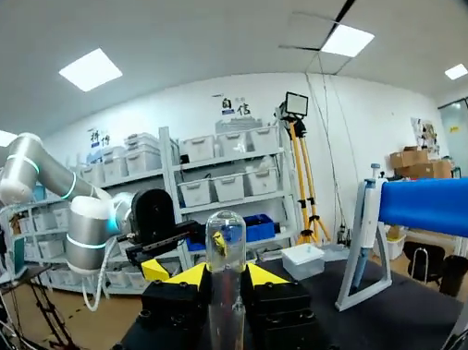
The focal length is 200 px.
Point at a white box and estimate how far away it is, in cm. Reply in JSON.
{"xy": [228, 186], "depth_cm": 176.2}
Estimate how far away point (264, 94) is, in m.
2.376
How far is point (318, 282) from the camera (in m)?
0.466
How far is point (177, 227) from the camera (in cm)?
31.9
